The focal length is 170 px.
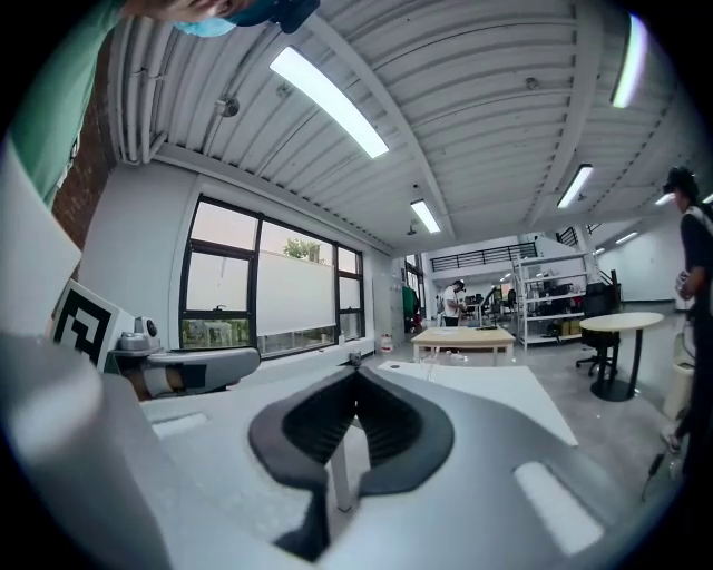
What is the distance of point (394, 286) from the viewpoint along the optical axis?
3972mm

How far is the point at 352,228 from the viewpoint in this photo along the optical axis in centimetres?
347.5

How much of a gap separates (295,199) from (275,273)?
1.179 metres

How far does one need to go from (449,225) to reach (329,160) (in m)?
2.645

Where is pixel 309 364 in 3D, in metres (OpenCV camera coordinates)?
(-0.772, 1.264, 2.390)

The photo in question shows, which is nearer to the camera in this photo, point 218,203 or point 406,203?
point 218,203

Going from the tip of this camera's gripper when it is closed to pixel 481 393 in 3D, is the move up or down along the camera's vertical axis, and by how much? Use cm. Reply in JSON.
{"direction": "down", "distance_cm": 36.8}

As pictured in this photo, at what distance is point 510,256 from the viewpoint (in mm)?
3930

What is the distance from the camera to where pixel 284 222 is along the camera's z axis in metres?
2.598

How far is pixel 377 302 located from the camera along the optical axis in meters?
3.840

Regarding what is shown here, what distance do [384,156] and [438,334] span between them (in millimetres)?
2207

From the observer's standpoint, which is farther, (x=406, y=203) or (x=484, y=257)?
(x=484, y=257)

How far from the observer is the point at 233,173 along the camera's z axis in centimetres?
156.2

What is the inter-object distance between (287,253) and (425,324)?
198.94 inches

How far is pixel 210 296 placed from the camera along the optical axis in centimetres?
163.3

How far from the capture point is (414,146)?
137.0cm

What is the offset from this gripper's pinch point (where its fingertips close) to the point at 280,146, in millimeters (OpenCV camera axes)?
(-864, -1565, 1342)

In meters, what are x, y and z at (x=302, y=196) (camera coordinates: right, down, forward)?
(-0.899, -1.377, 2.420)

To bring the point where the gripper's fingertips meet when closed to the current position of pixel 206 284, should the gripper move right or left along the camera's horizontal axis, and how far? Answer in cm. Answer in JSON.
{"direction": "left", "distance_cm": 182.9}

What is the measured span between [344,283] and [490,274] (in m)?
4.455

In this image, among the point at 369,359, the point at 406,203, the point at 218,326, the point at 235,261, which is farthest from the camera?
the point at 369,359

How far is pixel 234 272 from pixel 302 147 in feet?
5.738

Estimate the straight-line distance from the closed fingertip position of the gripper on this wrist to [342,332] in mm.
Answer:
3560

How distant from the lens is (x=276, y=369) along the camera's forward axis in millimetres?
1962

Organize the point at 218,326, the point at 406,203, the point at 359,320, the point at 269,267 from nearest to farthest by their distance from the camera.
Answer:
the point at 218,326 < the point at 269,267 < the point at 406,203 < the point at 359,320

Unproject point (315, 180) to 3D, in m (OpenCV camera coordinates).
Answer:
(-0.604, -1.431, 2.098)

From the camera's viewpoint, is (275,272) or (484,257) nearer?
(275,272)
